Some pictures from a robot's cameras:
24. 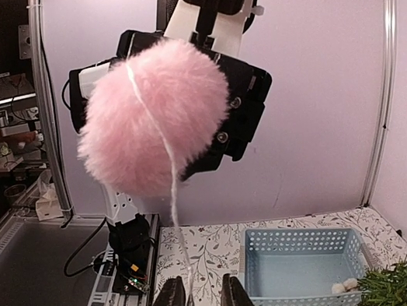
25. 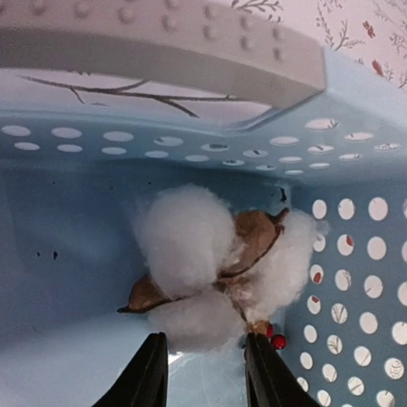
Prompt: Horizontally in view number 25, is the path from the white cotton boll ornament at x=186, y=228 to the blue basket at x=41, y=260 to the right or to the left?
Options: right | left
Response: left

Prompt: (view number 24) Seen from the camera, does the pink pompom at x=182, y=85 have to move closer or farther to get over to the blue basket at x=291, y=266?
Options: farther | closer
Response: farther

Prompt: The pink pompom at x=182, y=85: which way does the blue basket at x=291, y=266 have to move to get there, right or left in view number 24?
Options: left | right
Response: left

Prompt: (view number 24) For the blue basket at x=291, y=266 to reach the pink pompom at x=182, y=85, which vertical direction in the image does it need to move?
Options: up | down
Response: up

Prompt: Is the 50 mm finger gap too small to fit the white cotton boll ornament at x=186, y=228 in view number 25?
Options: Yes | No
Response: No

